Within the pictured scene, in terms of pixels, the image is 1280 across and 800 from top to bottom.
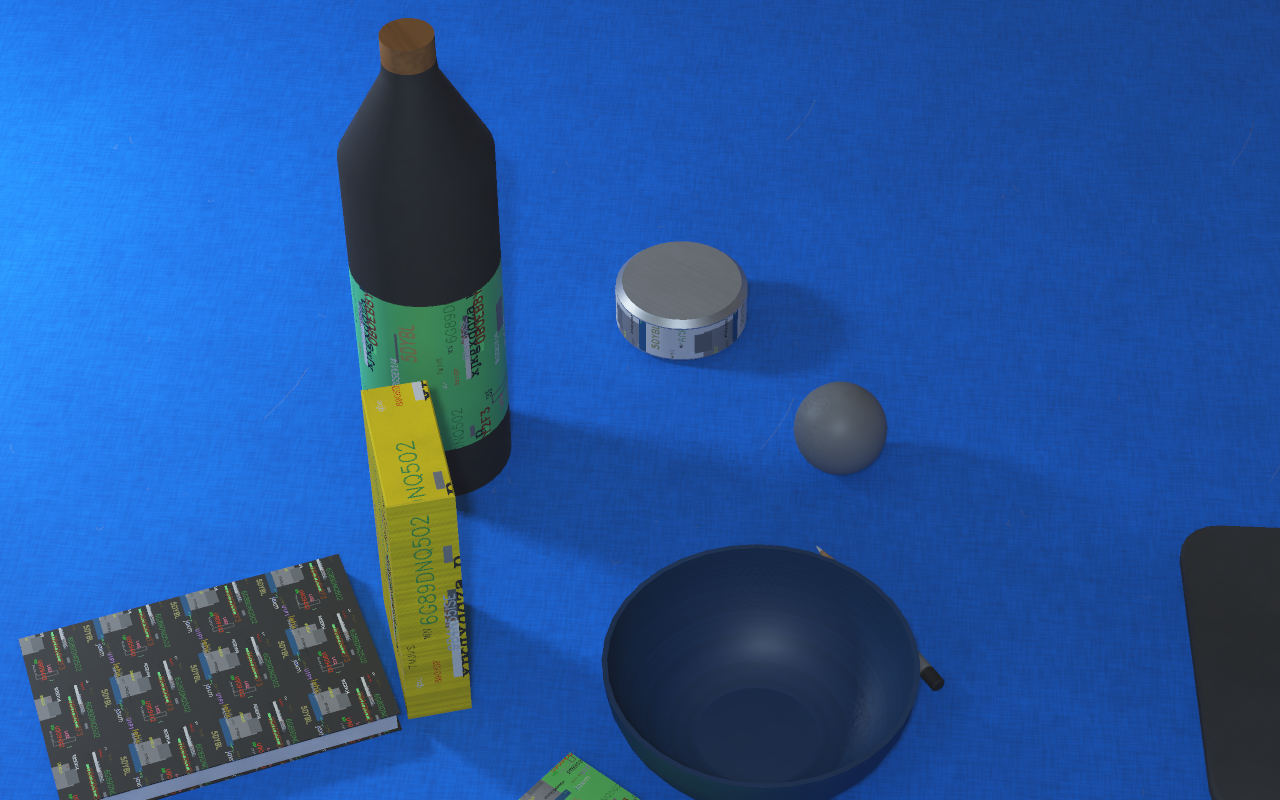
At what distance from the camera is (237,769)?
1389 mm

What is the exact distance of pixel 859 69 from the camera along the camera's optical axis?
1.857 metres

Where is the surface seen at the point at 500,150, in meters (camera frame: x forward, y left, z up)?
(1.790, 0.098, 0.176)

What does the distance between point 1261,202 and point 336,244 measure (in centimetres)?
63.2

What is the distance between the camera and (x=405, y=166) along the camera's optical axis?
137.8 centimetres

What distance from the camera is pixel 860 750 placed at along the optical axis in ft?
4.532

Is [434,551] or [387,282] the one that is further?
[387,282]

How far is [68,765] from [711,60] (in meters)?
0.754

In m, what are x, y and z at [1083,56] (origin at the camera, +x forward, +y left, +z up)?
(1.867, -0.326, 0.252)

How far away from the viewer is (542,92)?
1.838m

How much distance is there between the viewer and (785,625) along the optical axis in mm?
1436

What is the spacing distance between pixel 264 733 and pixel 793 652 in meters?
0.298

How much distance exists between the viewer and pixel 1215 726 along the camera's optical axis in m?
1.400

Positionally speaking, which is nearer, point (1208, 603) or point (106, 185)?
point (1208, 603)

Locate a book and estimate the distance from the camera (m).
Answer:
(208, 685), 1.418 m

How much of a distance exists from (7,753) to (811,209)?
0.661 m

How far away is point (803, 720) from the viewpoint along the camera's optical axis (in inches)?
55.60

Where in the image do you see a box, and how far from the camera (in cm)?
[418, 547], 132.6 cm

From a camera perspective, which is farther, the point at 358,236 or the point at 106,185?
the point at 106,185
